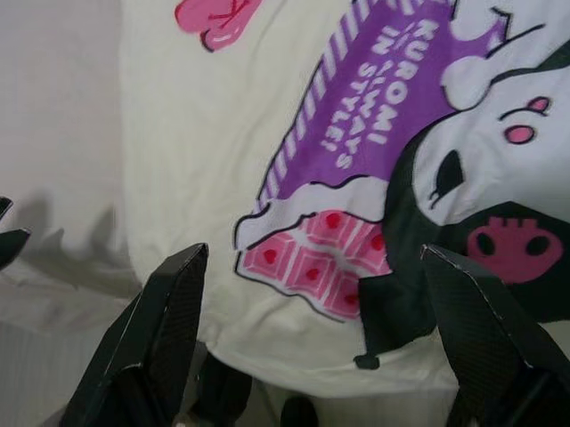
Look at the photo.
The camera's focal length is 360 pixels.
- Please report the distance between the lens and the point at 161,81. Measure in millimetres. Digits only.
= 279
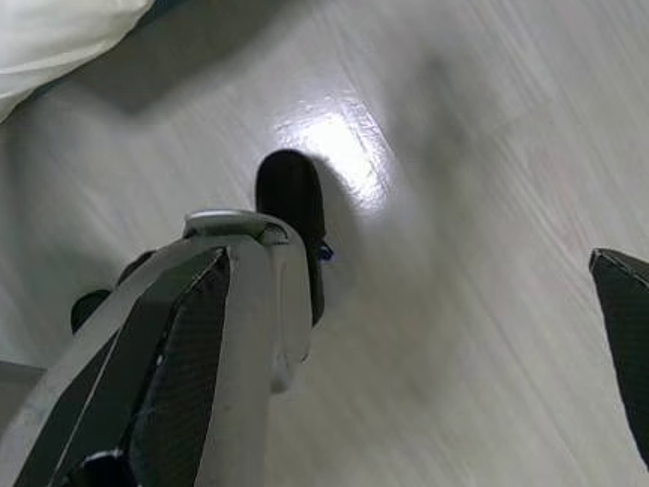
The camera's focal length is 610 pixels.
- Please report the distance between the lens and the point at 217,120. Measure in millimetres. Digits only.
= 626
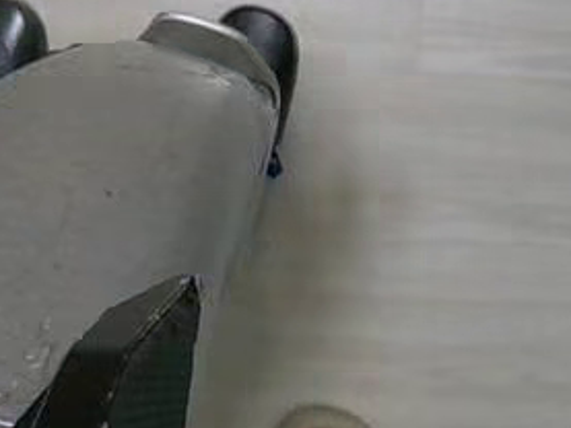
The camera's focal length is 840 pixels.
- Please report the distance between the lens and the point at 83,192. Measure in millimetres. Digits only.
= 168
